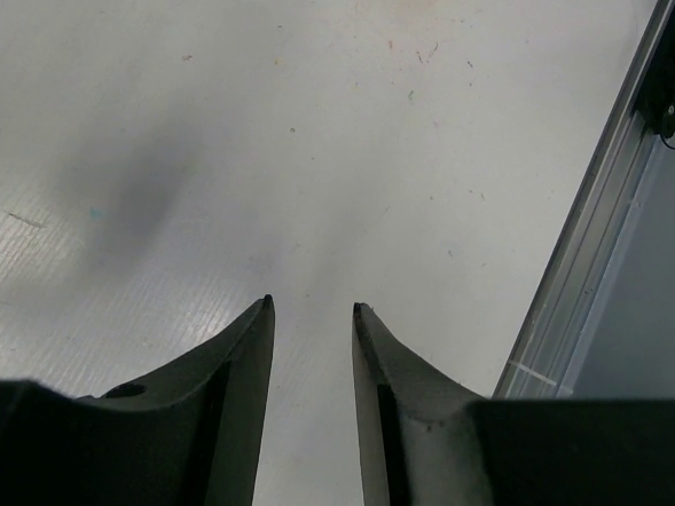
[request] Work out how far the spot at (511, 290) is from the camera's viewpoint. (in mm)
[reply] 410 mm
[request] Distance, the spot at (436, 319) to the spot at (511, 290)? (in mm)
[reply] 91 mm
[request] How far from the spot at (241, 421) is the spot at (93, 107)? (in mm)
[reply] 212 mm
[request] The spot at (351, 137) and the spot at (241, 421): which one is nearer to the camera?
[reply] The spot at (241, 421)
[request] For this photo, is the spot at (519, 322) or the spot at (93, 107) closer to the camera?
[reply] The spot at (93, 107)
